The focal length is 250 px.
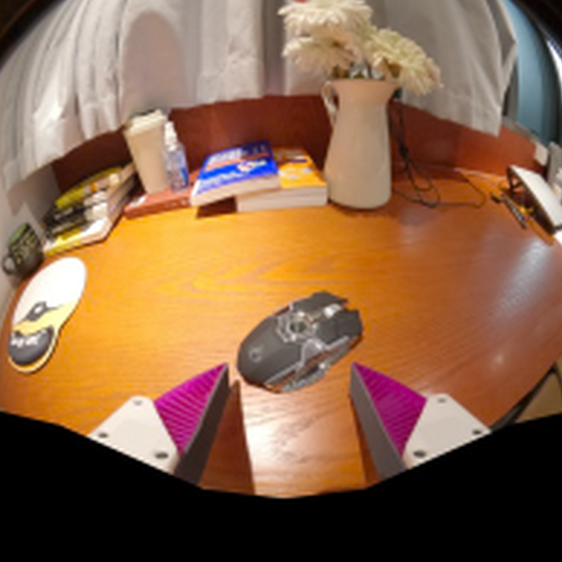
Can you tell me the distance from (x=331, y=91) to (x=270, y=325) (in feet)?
1.427

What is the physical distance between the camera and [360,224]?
370mm

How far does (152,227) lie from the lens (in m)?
0.400

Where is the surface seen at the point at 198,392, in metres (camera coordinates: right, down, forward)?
(-0.043, 0.059, 0.120)

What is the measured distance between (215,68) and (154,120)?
17.0 centimetres

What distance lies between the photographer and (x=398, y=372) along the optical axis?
20.7 centimetres

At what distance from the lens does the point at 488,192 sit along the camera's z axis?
48.0 centimetres

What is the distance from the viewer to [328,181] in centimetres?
39.5

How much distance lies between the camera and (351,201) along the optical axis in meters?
0.387

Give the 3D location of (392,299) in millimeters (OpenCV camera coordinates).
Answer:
(125, 22, 267)

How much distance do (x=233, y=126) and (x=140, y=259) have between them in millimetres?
355

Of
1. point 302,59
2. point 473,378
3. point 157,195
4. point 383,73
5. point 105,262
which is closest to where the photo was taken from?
point 473,378

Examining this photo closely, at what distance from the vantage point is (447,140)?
20.28 inches

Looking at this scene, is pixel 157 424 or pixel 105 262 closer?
pixel 157 424

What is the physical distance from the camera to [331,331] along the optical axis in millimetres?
208

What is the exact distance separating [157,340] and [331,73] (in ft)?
1.346

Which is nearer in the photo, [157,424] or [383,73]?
[157,424]

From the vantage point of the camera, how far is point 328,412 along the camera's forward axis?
0.189 meters

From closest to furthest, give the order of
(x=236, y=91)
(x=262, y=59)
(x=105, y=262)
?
(x=262, y=59) → (x=236, y=91) → (x=105, y=262)

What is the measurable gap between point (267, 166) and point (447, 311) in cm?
34.7

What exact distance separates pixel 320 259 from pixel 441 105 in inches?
16.23

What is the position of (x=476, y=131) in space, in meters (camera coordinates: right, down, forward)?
(0.599, -0.446, 0.482)

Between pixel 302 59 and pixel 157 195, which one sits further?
pixel 157 195
